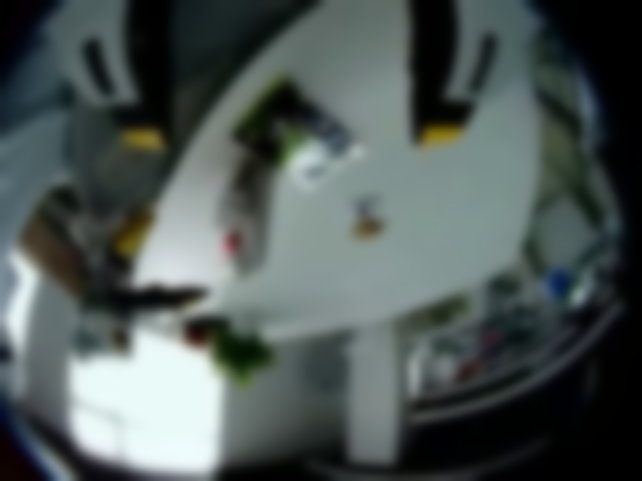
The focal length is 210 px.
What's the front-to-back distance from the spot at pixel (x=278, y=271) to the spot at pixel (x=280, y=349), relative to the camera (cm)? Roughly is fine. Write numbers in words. one hundred eighty-three centimetres
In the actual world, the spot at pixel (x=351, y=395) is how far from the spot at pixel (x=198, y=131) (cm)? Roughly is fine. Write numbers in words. two hundred ninety-nine centimetres
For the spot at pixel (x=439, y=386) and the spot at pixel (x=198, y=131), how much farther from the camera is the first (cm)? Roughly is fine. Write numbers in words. three hundred thirty-one centimetres
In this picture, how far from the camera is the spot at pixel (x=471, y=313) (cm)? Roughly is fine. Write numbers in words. one hundred forty-nine centimetres
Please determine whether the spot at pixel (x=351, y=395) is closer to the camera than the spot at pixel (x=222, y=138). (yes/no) no
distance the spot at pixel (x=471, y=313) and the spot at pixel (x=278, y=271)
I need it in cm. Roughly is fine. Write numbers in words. two hundred nine centimetres
